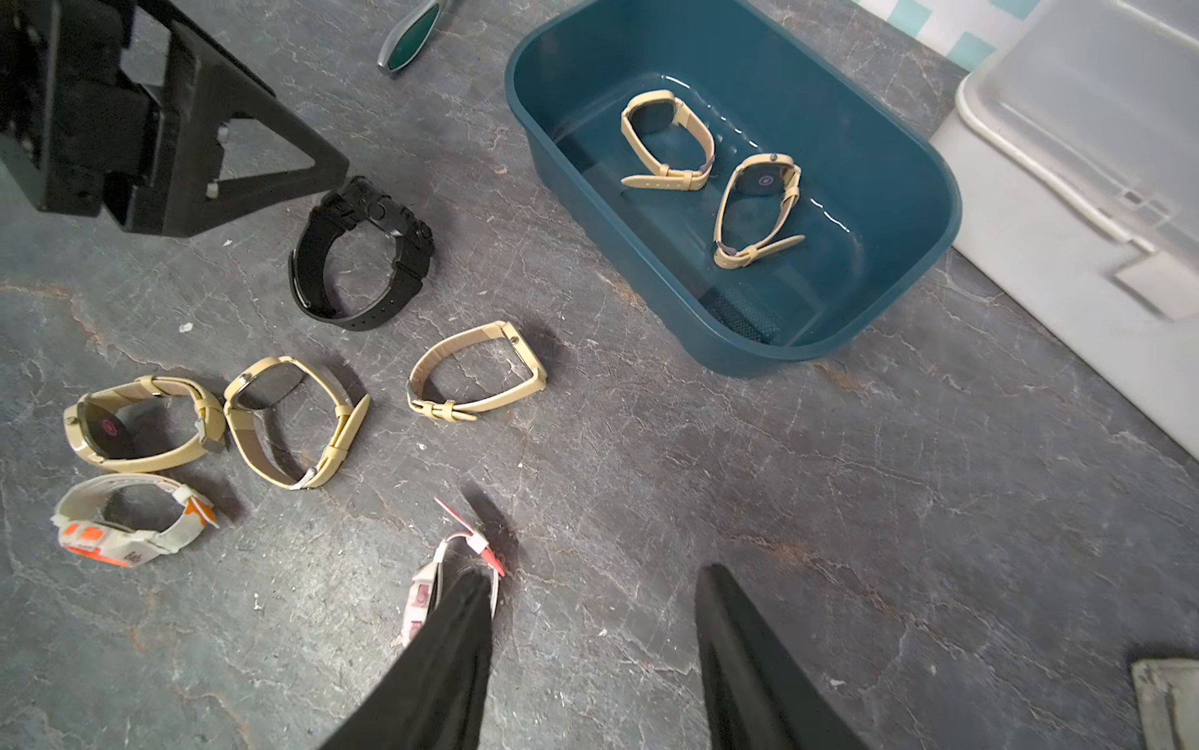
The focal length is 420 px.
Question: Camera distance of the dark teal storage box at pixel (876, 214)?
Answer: 10.2 in

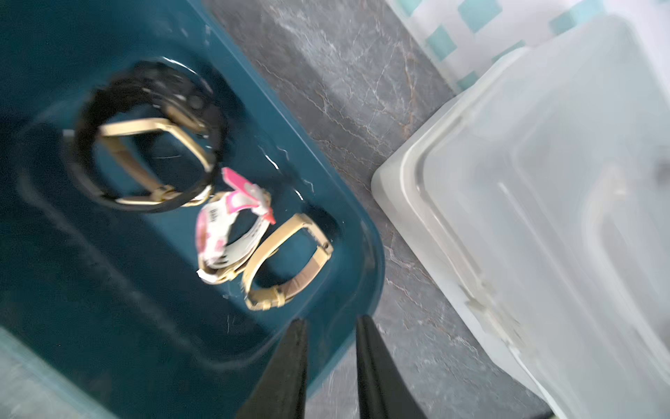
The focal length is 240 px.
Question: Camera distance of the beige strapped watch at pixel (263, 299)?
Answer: 7.0 in

